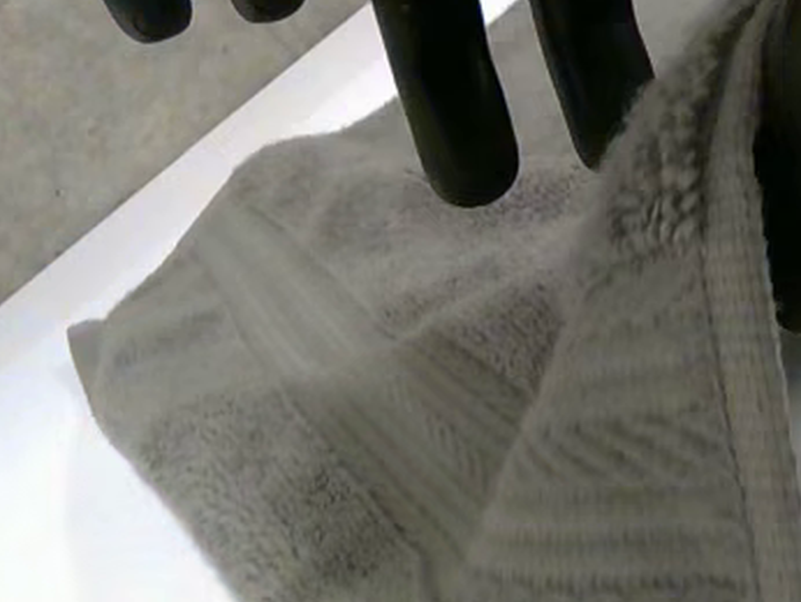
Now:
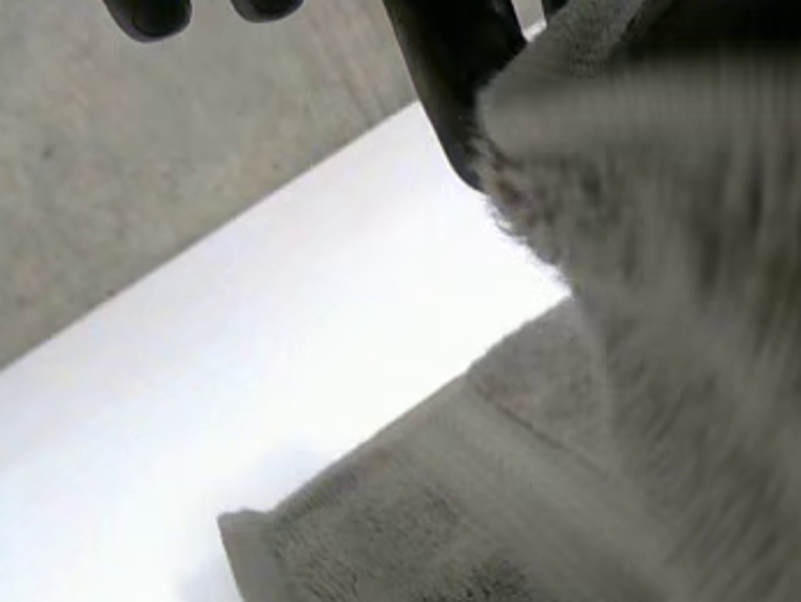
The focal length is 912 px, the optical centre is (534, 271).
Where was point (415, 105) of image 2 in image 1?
[334, 33]
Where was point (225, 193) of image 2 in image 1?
[156, 143]
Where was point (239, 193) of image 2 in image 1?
[170, 141]
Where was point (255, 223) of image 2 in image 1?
[185, 166]
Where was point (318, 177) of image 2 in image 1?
[243, 114]
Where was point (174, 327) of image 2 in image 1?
[105, 269]
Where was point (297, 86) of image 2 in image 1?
[211, 29]
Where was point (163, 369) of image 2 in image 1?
[90, 306]
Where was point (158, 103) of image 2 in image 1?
[72, 60]
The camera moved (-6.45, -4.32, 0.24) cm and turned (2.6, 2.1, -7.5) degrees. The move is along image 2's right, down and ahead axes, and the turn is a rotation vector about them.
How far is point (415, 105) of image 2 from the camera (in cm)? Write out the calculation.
Match in image 1: (334, 33)
Lens distortion: small
With the camera's turn undone = (334, 33) rotated by (-2.6, -2.1, 7.5) degrees = (331, 49)
Disparity in x = 331 - 415 = -84 px
Pixels from centre = 331 - 534 = -203 px
Depth = (focal length · move right - pixels from centre · move ahead) / disparity = (912 · (-6.45) - (-203) · 0.24) / (-84) = (-5882.4 - (-48.72)) / (-84) = -5833.68 / (-84) = 69.4 cm
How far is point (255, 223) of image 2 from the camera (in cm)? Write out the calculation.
Match in image 1: (185, 166)
Lens distortion: small
With the camera's turn undone = (185, 166) rotated by (-2.6, -2.1, 7.5) degrees = (162, 159)
Disparity in x = 162 - 255 = -93 px
Pixels from centre = 162 - 534 = -372 px
Depth = (focal length · move right - pixels from centre · move ahead) / disparity = (912 · (-6.45) - (-372) · 0.24) / (-93) = (-5882.4 - (-89.28)) / (-93) = -5793.12 / (-93) = 62.3 cm
